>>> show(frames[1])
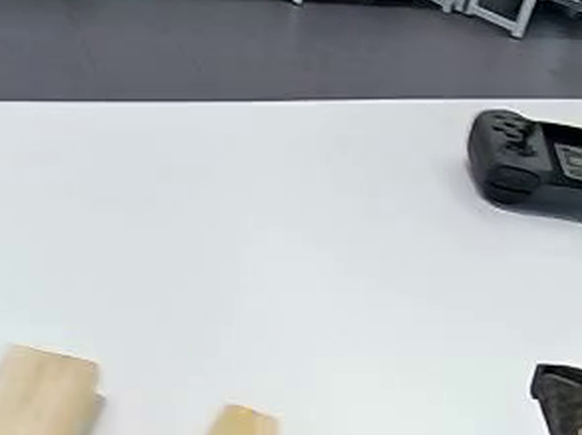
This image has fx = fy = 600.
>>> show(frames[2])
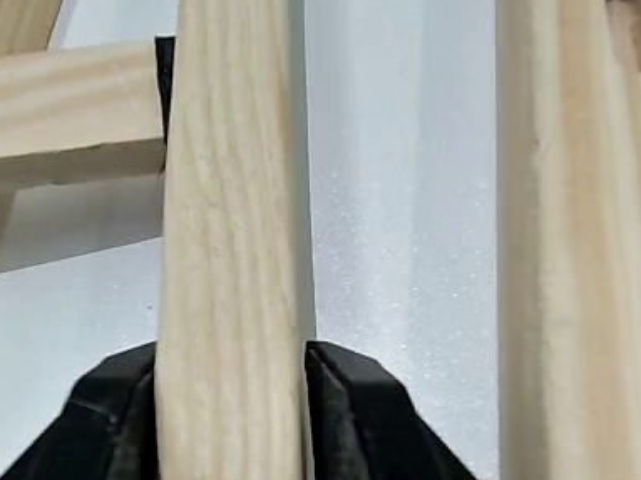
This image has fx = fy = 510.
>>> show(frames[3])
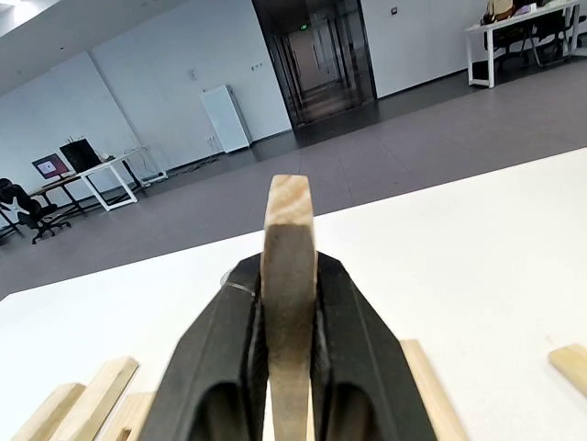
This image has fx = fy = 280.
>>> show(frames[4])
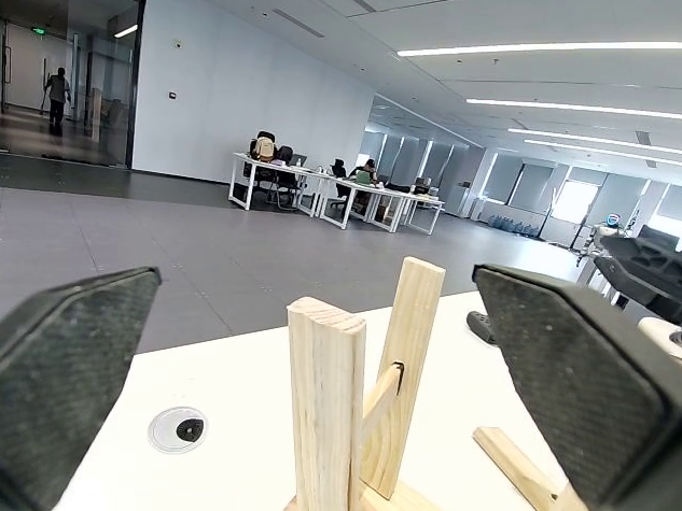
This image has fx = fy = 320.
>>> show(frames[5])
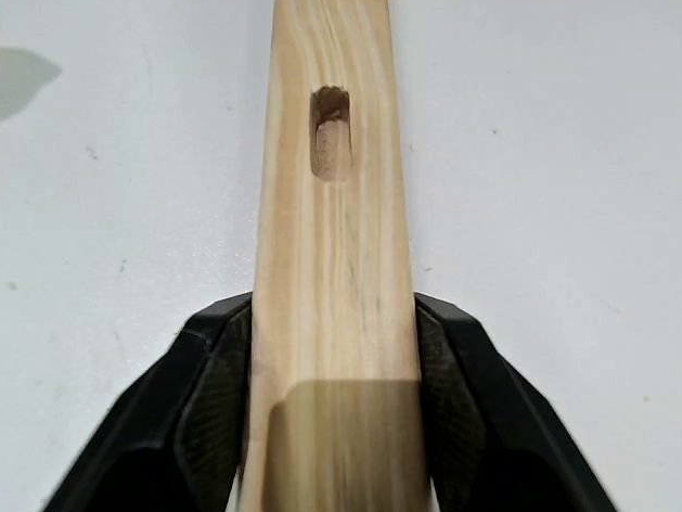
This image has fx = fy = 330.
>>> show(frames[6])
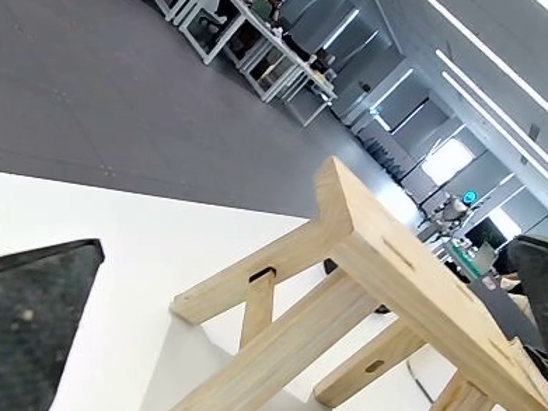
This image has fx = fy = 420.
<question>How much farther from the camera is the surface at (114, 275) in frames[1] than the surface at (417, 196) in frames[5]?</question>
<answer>18.9 cm</answer>
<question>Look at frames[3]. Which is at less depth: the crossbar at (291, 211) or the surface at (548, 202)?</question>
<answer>the crossbar at (291, 211)</answer>
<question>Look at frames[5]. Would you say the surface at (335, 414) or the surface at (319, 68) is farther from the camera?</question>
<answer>the surface at (319, 68)</answer>
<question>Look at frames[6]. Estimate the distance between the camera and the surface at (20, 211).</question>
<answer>33.6 cm</answer>
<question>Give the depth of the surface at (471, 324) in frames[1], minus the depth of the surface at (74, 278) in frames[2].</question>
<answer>18.8 cm</answer>
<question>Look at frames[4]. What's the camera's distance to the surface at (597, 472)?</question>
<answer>6.5 cm</answer>
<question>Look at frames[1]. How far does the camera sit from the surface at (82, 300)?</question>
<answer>27.5 cm</answer>
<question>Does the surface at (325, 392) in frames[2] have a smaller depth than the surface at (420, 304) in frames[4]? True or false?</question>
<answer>true</answer>
